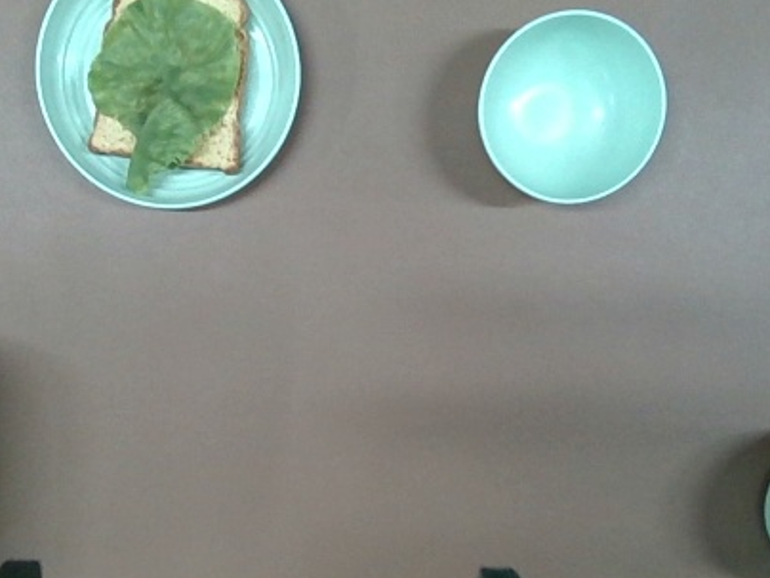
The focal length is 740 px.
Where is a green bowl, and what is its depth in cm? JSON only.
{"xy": [574, 82], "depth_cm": 56.3}
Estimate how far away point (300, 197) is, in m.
0.59
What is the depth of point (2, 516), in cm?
63.7
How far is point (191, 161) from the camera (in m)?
0.56
